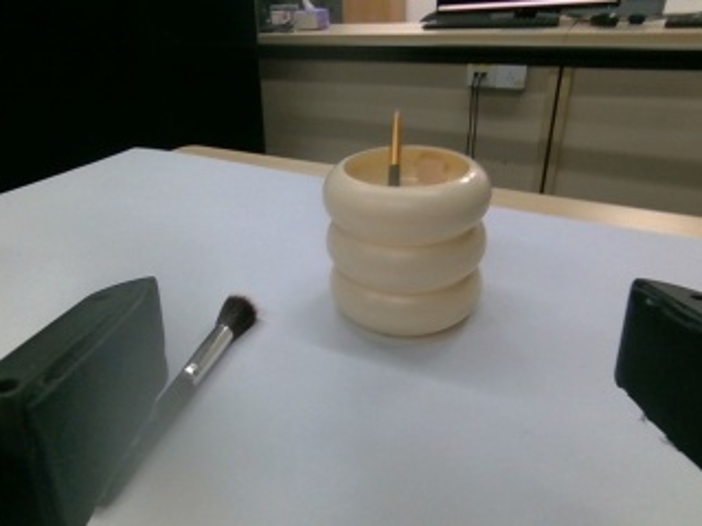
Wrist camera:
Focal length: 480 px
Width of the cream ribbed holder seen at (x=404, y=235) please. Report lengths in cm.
~9.4 centimetres.
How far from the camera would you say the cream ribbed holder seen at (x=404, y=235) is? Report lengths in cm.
~26.2 centimetres.
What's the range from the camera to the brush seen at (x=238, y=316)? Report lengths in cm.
~30.9 centimetres.
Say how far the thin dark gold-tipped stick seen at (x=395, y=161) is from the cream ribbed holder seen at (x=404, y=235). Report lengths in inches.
~2.9 inches.
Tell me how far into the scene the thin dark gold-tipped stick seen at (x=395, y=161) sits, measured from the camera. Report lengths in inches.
~12.4 inches.
